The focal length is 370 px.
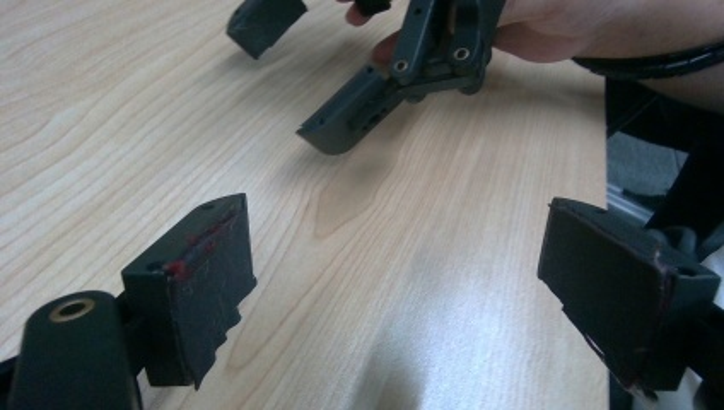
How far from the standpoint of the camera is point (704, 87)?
0.263m

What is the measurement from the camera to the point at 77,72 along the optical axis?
0.187 metres

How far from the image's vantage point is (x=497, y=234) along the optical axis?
17.5 centimetres

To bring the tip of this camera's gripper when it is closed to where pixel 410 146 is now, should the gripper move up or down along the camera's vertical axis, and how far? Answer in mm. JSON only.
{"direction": "up", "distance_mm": 40}

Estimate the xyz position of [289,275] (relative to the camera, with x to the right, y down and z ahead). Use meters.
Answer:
(-0.028, 0.027, 0.142)

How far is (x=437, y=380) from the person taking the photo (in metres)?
0.129

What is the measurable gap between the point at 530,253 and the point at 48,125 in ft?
0.737

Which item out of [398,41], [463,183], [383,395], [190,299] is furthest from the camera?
[463,183]

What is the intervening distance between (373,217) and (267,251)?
0.160 feet

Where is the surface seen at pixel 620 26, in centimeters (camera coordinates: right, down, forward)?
(14.8, -10.3, 21.1)

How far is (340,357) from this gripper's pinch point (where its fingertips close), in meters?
0.050

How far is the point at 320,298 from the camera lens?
13.9 cm

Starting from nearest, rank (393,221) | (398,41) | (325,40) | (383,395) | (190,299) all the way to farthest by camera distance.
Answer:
1. (190,299)
2. (383,395)
3. (398,41)
4. (393,221)
5. (325,40)

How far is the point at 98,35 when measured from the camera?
0.684 feet

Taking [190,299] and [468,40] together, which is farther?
[468,40]

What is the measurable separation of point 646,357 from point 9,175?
0.686ft

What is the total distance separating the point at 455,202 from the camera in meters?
0.183

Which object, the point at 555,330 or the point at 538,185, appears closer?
the point at 555,330

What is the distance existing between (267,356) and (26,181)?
4.66 inches

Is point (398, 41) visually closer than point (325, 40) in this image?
Yes

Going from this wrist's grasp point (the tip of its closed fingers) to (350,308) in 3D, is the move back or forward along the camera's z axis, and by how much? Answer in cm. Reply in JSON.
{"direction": "forward", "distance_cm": 2.6}

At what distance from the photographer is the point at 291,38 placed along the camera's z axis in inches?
9.75

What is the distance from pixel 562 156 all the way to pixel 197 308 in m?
0.223

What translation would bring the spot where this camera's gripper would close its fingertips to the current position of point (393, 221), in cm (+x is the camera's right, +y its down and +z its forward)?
(0.5, 0.0, 5.5)

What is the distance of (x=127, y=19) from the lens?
0.731 ft

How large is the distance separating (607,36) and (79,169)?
0.922 feet

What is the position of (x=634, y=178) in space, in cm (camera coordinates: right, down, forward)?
(90.2, -8.9, 121.9)
